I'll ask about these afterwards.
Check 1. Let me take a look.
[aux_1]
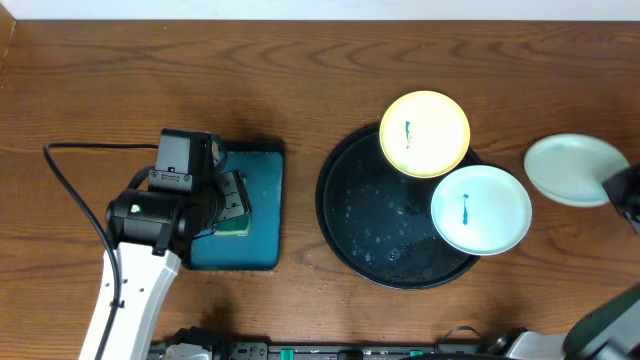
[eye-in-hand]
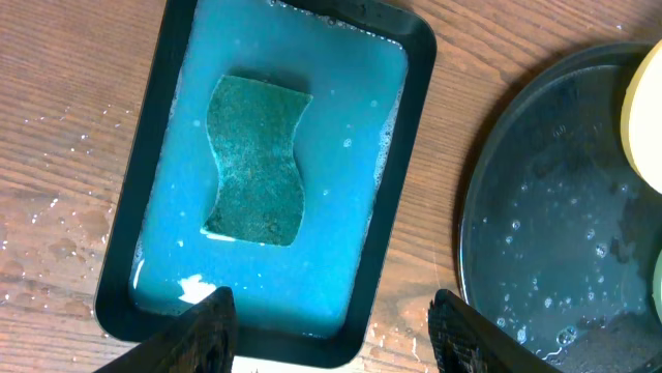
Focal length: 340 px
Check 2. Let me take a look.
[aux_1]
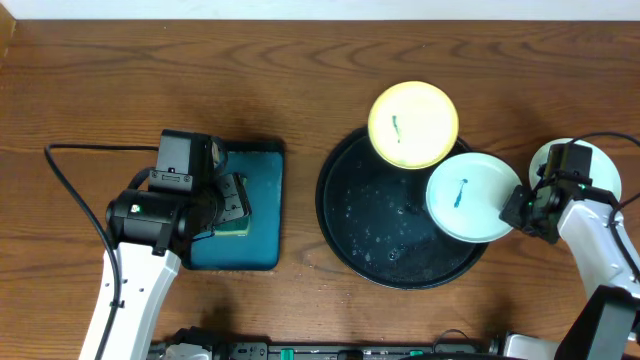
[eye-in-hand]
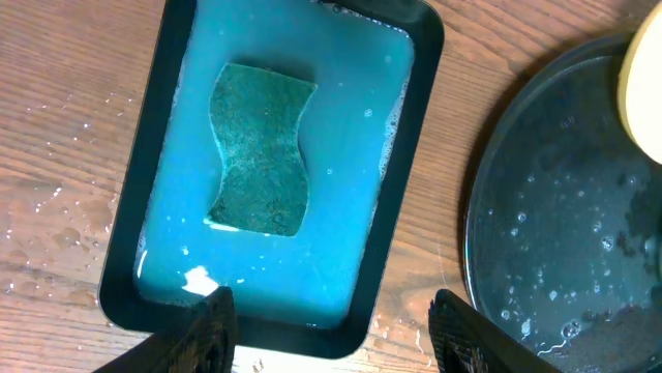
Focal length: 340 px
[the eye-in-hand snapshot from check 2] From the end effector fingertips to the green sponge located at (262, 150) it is 167 mm.
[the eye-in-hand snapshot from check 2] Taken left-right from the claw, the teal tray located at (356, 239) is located 19 mm right.
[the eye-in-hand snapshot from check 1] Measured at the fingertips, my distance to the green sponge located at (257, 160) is 167 mm.
